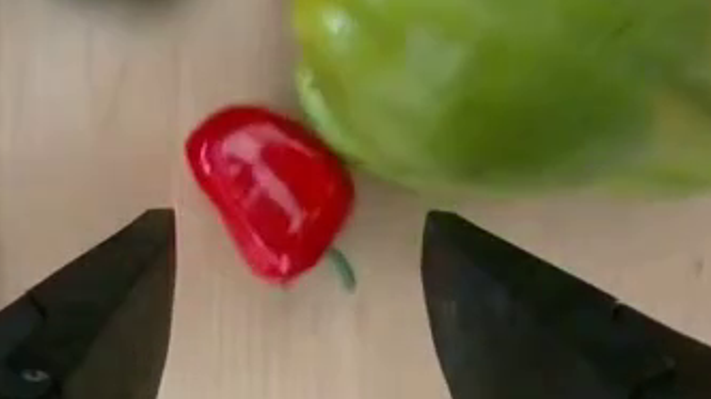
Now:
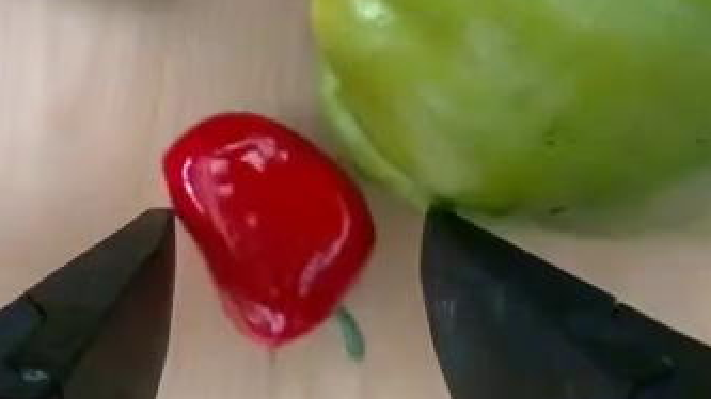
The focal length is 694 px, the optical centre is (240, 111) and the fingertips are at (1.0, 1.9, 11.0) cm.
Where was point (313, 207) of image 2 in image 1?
[303, 176]
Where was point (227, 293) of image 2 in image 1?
[242, 245]
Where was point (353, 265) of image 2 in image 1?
[339, 217]
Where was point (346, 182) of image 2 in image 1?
[329, 154]
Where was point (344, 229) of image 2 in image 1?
[330, 191]
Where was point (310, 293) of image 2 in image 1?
[307, 240]
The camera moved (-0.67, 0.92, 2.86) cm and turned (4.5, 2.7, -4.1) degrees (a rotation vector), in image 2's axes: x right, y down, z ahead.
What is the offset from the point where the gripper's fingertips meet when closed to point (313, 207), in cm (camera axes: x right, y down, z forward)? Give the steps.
Same point in image 1: (303, 176)
Lens distortion: small
Without the rotation = (303, 176) rotated by (-4.5, -2.7, 4.1) degrees = (264, 234)
Shift in x = 264 − 313 = -49 px
Pixels from centre = 264 − 240 = 24 px
Depth = (focal length × move right − pixels from centre × move ahead) / shift = (694 × (-0.67) − 24 × 2.86) / (-49) = (-464.98 − 68.64) / (-49) = -533.62 / (-49) = 10.9 cm
Right of the camera = (x − centre x) × depth / focal length = (313 − 240) × 10.9 / 694 = 1.1 cm
Down from the camera = (y − centre y) × depth / focal length = (207 − 111) × 10.9 / 694 = 1.5 cm
From the fingertips = (right, down, depth) − fingertips = (1.1, 1.5, 10.9) − (1.0, 1.9, 11.0) = (0.1, -0.4, -0.1) cm
Between the fingers? yes
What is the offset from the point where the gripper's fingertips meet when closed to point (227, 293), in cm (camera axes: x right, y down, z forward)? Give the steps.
Same point in image 1: (242, 245)
Lens distortion: small
Without the rotation = (242, 245) rotated by (-4.5, -2.7, 4.1) degrees = (197, 301)
Shift in x = 197 − 227 = -30 px
Pixels from centre = 197 − 240 = -43 px
Depth = (focal length × move right − pixels from centre × move ahead) / shift = (694 × (-0.67) − (-43) × 2.86) / (-30) = (-464.98 − (-122.98)) / (-30) = -342 / (-30) = 11.4 cm
Right of the camera = (x − centre x) × depth / focal length = (227 − 240) × 11.4 / 694 = -0.2 cm
Down from the camera = (y − centre y) × depth / focal length = (293 − 111) × 11.4 / 694 = 3.0 cm
From the fingertips = (right, down, depth) − fingertips = (-0.2, 3.0, 11.4) − (1.0, 1.9, 11.0) = (-1.2, 1.1, 0.4) cm
Between the fingers? maybe
